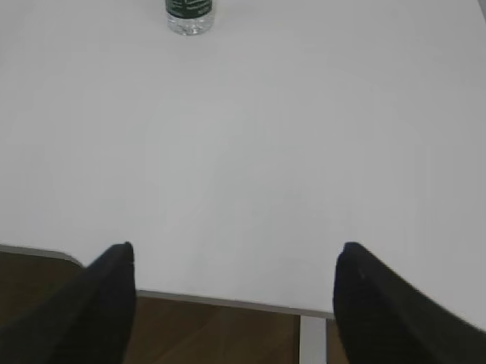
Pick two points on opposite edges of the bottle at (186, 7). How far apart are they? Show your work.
Physical size ≈ 5.5 cm
Edge pixels: (166, 9), (211, 6)
Apparent size = √((211 − 166)² + (9 − 6)²) = 45 px
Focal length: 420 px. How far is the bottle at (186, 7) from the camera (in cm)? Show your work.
Distance = focal length × physical size ÷ apparent size = 420 × 5.5 ÷ 45 = 51.3 cm
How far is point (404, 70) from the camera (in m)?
0.503
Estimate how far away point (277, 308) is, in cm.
33.7
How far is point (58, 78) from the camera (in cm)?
48.5
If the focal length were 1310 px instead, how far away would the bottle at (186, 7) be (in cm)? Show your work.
Distance = focal length × physical size ÷ apparent size = 1310 × 5.5 ÷ 45 = 160.1 cm
